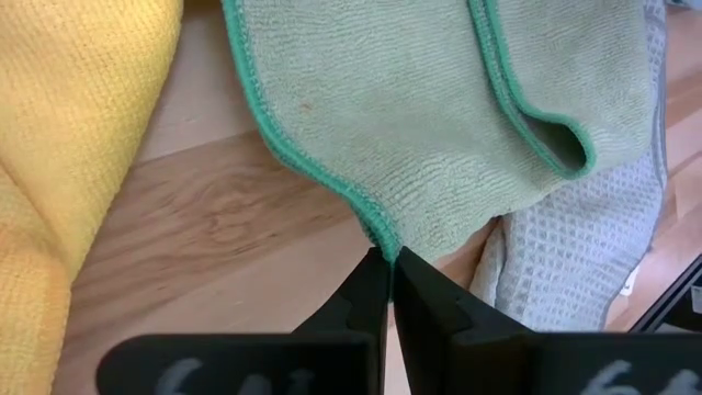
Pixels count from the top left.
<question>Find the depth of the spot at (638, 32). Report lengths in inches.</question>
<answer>roughly 8.6 in</answer>
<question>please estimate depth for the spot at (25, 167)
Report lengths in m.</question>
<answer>roughly 0.085 m</answer>
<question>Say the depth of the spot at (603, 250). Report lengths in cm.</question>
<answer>roughly 21.5 cm</answer>
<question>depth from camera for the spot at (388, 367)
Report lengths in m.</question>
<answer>roughly 0.167 m</answer>
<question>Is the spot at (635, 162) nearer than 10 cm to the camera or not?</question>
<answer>no</answer>
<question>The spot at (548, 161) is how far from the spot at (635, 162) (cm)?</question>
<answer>roughly 11.4 cm</answer>
